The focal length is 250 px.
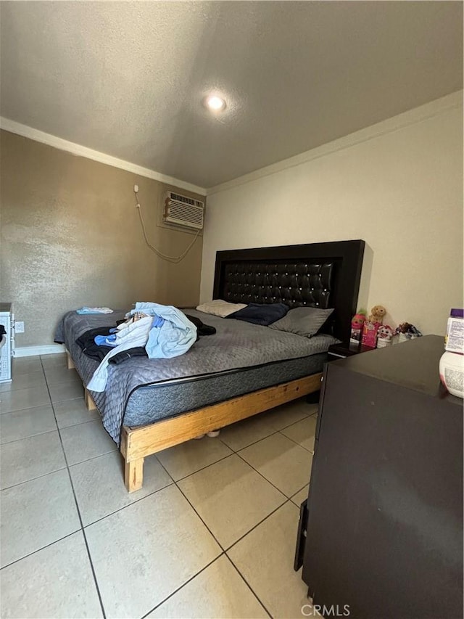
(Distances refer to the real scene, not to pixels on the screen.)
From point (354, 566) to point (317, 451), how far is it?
301 mm

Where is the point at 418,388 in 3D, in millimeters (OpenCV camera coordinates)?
(441, 187, 593)

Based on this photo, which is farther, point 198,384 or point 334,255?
point 334,255

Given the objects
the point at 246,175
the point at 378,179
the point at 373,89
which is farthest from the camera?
the point at 246,175

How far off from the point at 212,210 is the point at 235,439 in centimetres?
340

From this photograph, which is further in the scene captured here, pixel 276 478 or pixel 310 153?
pixel 310 153

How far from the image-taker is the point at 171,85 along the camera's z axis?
1.89m

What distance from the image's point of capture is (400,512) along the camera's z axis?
0.61m

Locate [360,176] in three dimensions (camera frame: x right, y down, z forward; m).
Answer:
(1.20, -1.23, 2.33)

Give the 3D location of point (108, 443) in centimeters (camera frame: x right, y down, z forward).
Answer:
(-77, 83, 156)

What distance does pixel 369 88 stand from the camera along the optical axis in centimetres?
183

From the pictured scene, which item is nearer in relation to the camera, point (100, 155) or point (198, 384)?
point (198, 384)

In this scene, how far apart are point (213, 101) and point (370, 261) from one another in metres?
1.89

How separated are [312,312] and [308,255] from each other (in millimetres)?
665

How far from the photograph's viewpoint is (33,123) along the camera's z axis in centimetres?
255

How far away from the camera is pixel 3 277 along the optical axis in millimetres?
2676

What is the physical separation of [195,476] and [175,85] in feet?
8.67

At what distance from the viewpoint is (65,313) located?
3.04 metres

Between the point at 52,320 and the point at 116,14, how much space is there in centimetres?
280

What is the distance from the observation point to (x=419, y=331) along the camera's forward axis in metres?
1.96

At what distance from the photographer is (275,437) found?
1.75m

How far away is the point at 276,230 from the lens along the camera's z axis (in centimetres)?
310

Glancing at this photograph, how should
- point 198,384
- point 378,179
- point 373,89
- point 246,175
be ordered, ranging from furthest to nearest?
point 246,175 → point 378,179 → point 373,89 → point 198,384
